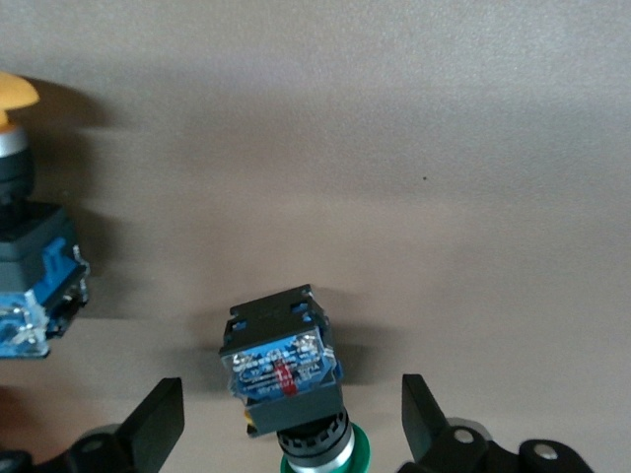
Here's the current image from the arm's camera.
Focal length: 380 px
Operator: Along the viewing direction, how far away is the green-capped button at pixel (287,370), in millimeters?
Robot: 127 mm
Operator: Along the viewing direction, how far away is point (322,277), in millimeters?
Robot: 144 mm
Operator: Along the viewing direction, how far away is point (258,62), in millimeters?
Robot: 112 mm
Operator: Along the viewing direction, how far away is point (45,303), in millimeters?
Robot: 111 mm
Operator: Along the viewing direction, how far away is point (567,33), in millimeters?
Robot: 118 mm
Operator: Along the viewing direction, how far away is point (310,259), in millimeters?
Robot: 141 mm
